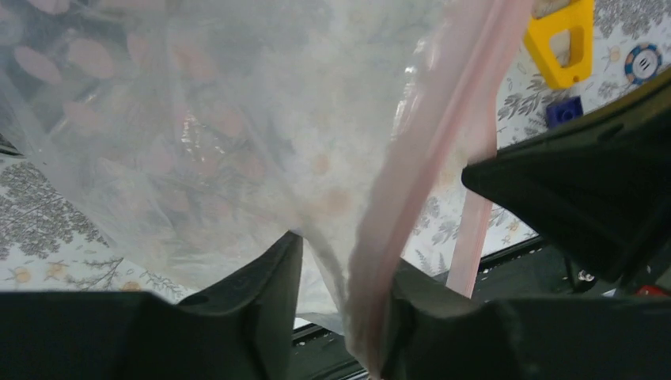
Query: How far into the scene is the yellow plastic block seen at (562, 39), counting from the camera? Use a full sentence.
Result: As far as I can tell, the yellow plastic block seen at (562, 39) is 12.9 inches from the camera.
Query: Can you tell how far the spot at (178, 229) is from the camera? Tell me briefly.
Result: The camera depth at the spot at (178, 229) is 12.6 inches.
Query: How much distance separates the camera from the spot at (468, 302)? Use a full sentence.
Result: From the viewpoint of this photo, the spot at (468, 302) is 3.0 inches away.
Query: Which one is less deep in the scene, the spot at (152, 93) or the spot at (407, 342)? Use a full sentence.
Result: Of the spot at (152, 93) and the spot at (407, 342), nearest the camera position is the spot at (407, 342).
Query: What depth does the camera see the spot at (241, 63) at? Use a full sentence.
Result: The spot at (241, 63) lies at roughly 11.7 inches from the camera.
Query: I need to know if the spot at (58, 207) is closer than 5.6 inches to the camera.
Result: no
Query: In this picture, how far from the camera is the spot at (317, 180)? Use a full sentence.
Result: In camera coordinates, the spot at (317, 180) has a depth of 12.9 inches.
